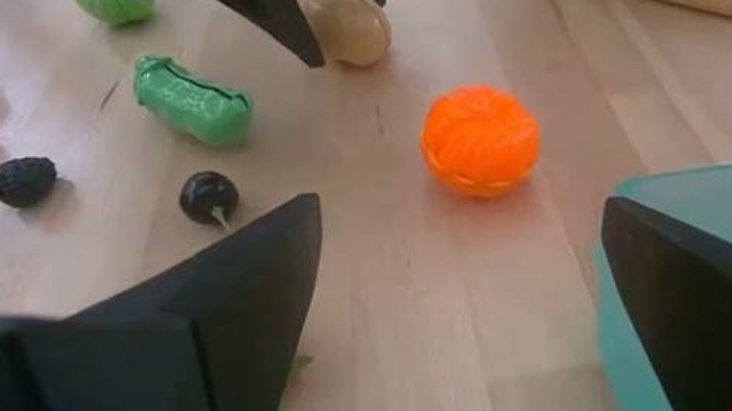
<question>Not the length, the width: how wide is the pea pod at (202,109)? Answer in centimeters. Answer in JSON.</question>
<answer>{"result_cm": 2.9}</answer>
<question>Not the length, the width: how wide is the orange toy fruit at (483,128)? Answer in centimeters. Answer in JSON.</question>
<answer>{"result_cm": 5.0}</answer>
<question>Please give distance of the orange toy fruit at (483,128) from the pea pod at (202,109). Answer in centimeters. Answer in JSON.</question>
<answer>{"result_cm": 14.0}</answer>
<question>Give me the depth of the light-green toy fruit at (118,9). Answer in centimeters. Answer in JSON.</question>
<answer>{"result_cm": 33.9}</answer>
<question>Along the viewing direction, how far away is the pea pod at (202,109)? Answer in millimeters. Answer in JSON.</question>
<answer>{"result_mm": 248}</answer>
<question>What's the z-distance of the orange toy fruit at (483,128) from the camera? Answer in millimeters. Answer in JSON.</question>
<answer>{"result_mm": 212}</answer>
